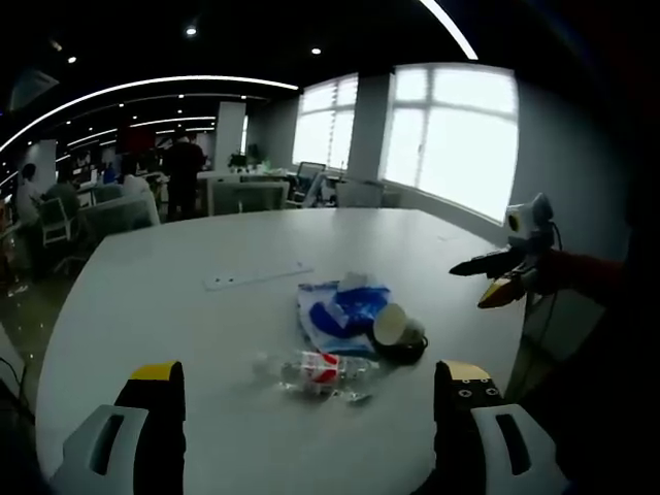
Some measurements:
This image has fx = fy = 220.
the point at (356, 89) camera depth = 264.4 cm
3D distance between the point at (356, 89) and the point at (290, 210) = 304.6 cm
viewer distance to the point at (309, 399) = 25.9 cm
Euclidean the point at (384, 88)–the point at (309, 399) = 335.2 cm
